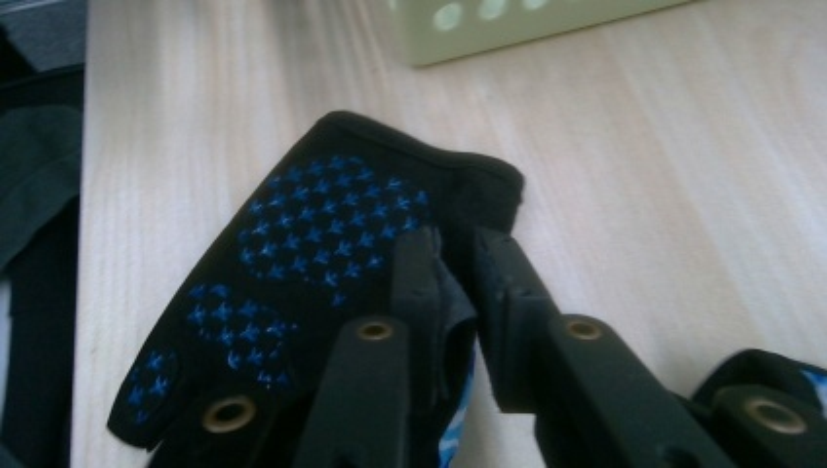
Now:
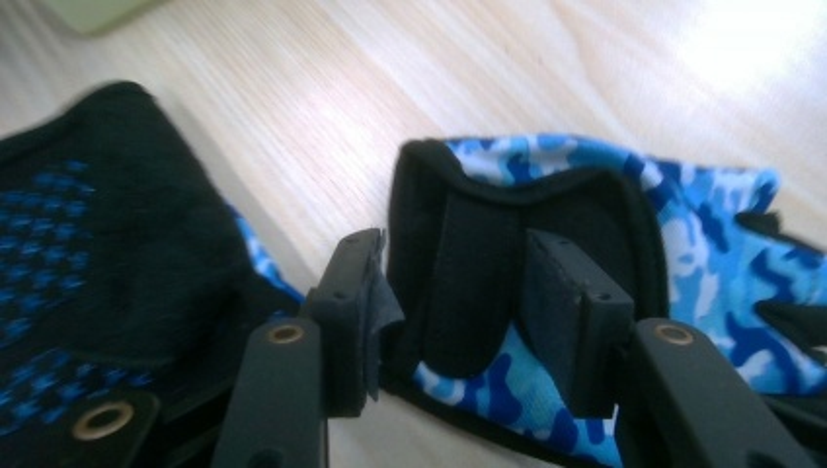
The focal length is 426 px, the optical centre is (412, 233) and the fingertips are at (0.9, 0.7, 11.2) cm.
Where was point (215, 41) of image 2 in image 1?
[528, 113]
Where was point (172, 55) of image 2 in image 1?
[482, 112]
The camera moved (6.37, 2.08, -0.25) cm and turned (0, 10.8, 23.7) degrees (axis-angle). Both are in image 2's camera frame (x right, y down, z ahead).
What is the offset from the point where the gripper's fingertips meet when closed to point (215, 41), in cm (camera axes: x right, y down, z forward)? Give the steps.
Same point in image 1: (528, 113)
Lens distortion: small
Corrected for the turn = (528, 113) rotated by (0, -10.8, -23.7) degrees = (391, 96)
Shift in x = 391 − 215 = 176 px
Pixels from centre = 391 − 412 = -21 px
Depth = (focal length × move right − pixels from centre × move ahead) / shift = (426 × 6.37 − (-21) × (-0.25)) / 176 = (2713.62 − 5.25) / 176 = 2708.37 / 176 = 15.4 cm
Right of the camera ≈ -7.2 cm
Down from the camera ≈ -7.0 cm
From the fingertips = (right, down, depth) − fingertips = (-7.2, -7.0, 15.4) − (0.9, 0.7, 11.2) = (-8.1, -7.7, 4.2) cm
Would closing now pinch that exact spot? no
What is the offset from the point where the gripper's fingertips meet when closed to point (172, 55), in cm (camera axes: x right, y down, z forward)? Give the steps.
Same point in image 1: (482, 112)
Lens distortion: small
Corrected for the turn = (482, 112) rotated by (0, -10.8, -23.7) degrees = (349, 111)
Shift in x = 349 − 172 = 177 px
Pixels from centre = 349 − 412 = -63 px
Depth = (focal length × move right − pixels from centre × move ahead) / shift = (426 × 6.37 − (-63) × (-0.25)) / 177 = (2713.62 − 15.75) / 177 = 2697.87 / 177 = 15.2 cm
Right of the camera = (x − centre x) × depth / focal length = (172 − 412) × 15.2 / 426 = -8.6 cm
Down from the camera = (y − centre y) × depth / focal length = (55 − 233) × 15.2 / 426 = -6.4 cm
From the fingertips = (right, down, depth) − fingertips = (-8.6, -6.4, 15.2) − (0.9, 0.7, 11.2) = (-9.5, -7.1, 4.0) cm
Would closing now pinch that exact spot? no
